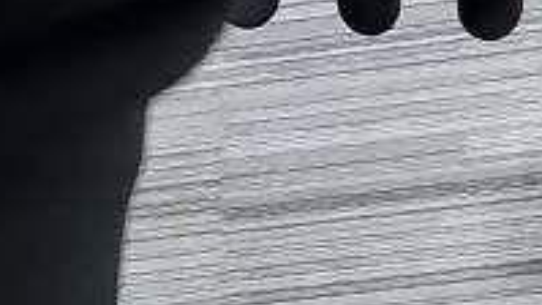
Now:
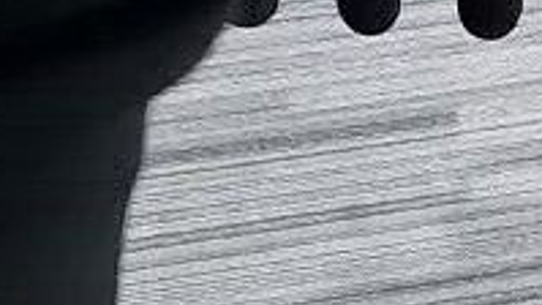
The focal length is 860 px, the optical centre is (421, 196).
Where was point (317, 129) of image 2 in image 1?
[496, 175]
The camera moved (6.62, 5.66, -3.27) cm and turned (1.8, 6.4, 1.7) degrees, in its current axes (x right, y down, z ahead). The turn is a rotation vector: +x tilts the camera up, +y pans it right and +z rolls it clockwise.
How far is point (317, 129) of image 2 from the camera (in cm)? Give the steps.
Match in image 1: (496, 175)
Lens distortion: small
Corrected for the turn = (496, 175) rotated by (-1.8, -6.4, -1.7) degrees = (399, 201)
Parallax in x = 399 - 317 = 82 px
Pixels from centre = 399 - 421 = -22 px
Depth = (focal length * move right - pixels from centre * move ahead) / parallax = (860 * 6.62 - (-22) * (-3.27)) / 82 = (5693.2 - 71.94) / 82 = 5621.26 / 82 = 68.6 cm
